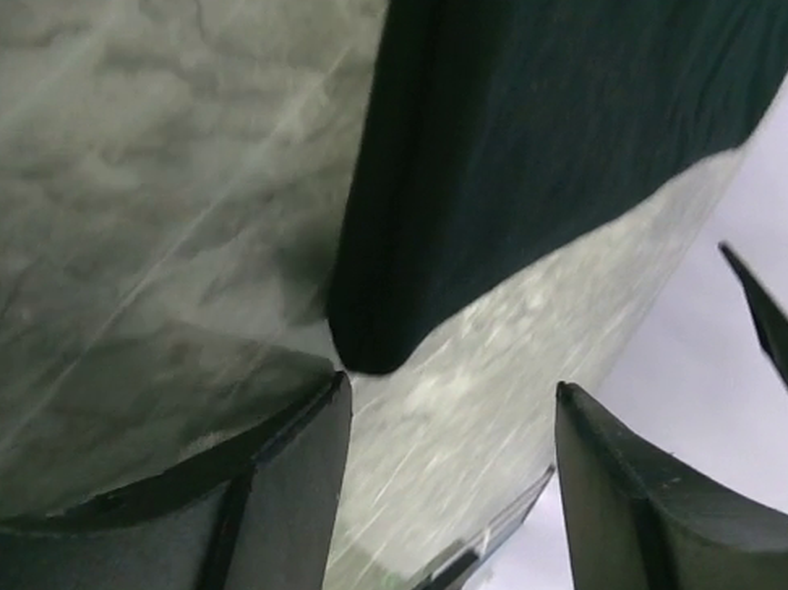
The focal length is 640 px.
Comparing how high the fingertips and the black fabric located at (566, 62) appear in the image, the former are lower.
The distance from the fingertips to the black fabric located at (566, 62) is 8cm.
